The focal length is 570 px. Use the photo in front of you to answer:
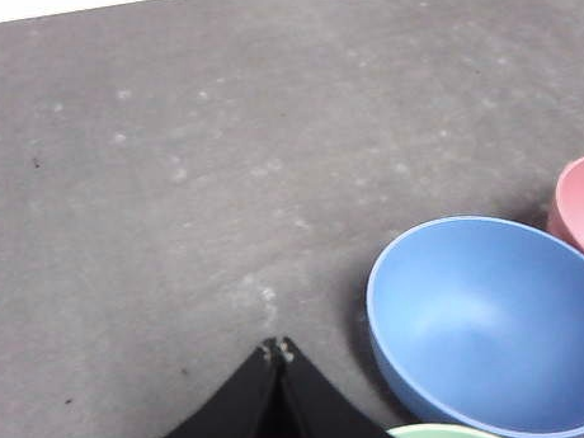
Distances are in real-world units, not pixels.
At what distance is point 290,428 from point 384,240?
1.229ft

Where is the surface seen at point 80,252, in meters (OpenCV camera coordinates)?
(-0.166, 0.026, 0.448)

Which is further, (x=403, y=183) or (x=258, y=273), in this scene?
(x=403, y=183)

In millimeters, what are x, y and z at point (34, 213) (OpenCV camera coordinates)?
(-214, -4, 477)

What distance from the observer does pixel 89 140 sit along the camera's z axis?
1.802 ft

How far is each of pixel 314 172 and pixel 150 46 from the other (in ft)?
0.934

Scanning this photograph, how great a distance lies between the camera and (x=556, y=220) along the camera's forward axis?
0.396 metres

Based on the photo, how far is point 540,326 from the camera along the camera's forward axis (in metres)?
0.378

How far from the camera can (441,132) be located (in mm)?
571

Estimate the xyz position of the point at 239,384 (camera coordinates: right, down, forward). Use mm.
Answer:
(-10, 30, 105)

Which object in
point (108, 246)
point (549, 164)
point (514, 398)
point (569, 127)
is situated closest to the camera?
point (514, 398)

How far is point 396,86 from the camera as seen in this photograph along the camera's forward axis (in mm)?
625

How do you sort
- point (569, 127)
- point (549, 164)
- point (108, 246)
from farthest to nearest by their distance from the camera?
point (569, 127)
point (549, 164)
point (108, 246)

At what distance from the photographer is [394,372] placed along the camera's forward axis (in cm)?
30.6

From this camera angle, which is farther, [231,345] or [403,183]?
[403,183]

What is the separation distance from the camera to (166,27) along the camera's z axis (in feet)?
2.318

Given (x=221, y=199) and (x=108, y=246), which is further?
(x=221, y=199)

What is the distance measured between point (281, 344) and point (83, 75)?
57.7 cm

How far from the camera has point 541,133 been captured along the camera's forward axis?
1.878 ft

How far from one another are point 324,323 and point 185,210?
6.28 inches

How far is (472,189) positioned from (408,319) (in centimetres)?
17.4

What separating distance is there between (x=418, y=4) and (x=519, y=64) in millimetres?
169

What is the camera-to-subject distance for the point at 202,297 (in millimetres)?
420
